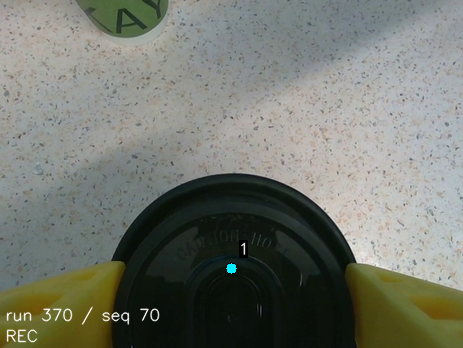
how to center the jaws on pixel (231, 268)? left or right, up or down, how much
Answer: left by 0 cm and up by 1 cm
